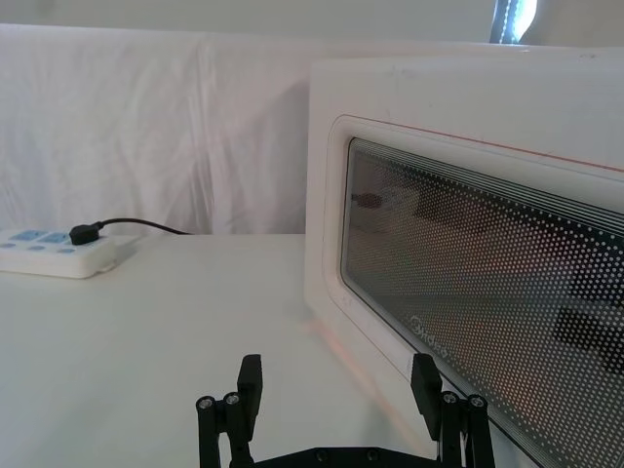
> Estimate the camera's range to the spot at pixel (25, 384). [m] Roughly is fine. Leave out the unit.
0.31
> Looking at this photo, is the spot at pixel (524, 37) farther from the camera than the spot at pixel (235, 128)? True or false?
True.
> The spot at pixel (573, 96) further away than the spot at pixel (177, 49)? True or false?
False.
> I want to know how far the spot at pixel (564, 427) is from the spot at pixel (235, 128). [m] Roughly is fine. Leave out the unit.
0.59
